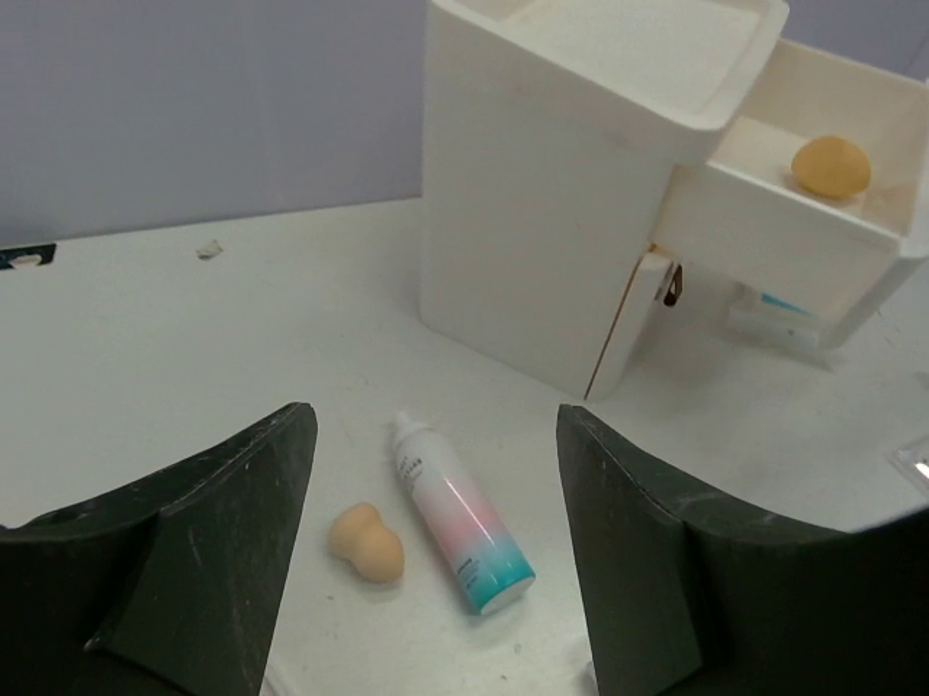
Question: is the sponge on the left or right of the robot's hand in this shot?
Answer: left

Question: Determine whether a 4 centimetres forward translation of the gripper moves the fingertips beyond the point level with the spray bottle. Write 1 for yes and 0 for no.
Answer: 0

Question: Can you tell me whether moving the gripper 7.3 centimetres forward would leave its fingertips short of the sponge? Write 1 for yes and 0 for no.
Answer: 0

